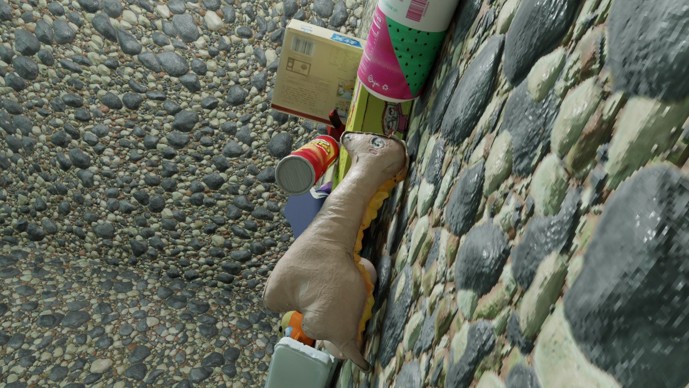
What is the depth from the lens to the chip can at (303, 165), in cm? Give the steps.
Opposite edges: (281, 189), (332, 137)
Physical size across the view ~ 10.3 cm
Size in the image = sqrt((332 - 281)**2 + (189 - 137)**2) = 73 px
Focal length ~ 490 px
Depth = focal length * physical size / size in the image = 490 * 10.3 / 73 = 69.1 cm
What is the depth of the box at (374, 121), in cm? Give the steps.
Opposite edges: (359, 79), (333, 187)
Physical size across the view ~ 16.5 cm
Size in the image = sqrt((359 - 333)**2 + (187 - 79)**2) = 111 px
Depth = focal length * physical size / size in the image = 490 * 16.5 / 111 = 72.8 cm
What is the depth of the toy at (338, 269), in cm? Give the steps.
Opposite edges: (371, 133), (331, 355)
Physical size across the view ~ 27.0 cm
Size in the image = sqrt((371 - 331)**2 + (355 - 133)**2) = 226 px
Depth = focal length * physical size / size in the image = 490 * 27.0 / 226 = 58.5 cm
